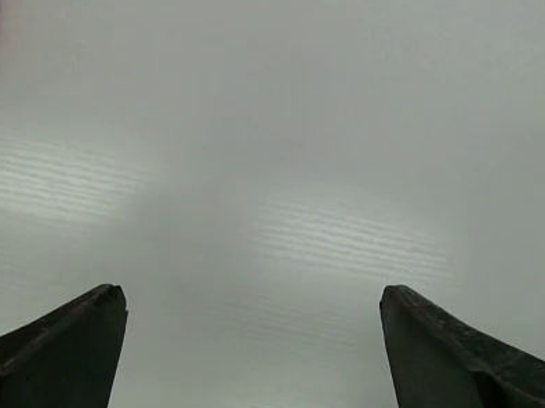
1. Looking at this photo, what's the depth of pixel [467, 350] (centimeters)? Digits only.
9.2
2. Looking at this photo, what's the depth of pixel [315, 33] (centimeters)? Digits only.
38.4
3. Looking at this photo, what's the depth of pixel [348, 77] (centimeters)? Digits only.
38.9
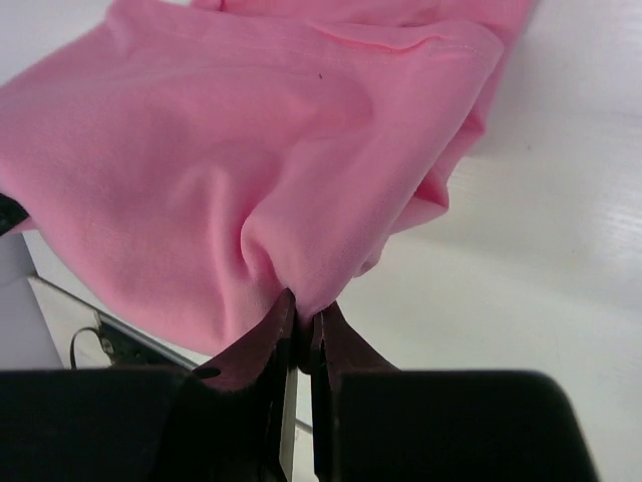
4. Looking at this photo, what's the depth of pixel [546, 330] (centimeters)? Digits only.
26.2
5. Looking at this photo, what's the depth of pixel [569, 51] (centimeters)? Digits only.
19.3
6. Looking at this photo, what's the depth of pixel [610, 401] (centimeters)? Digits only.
26.2
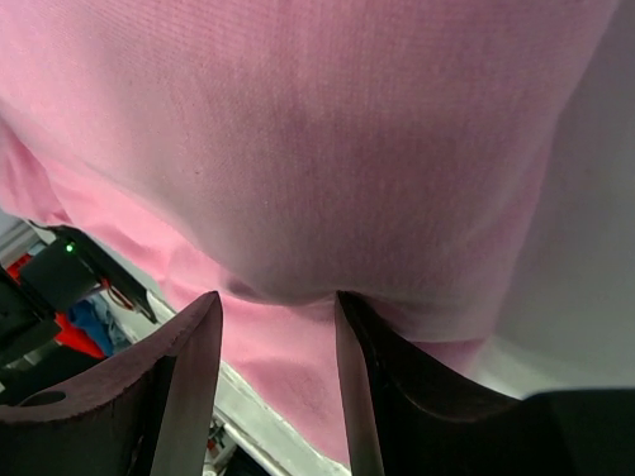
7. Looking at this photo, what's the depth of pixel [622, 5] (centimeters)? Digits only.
6.1
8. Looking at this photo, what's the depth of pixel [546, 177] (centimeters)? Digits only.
8.4
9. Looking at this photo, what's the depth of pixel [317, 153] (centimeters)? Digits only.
8.6
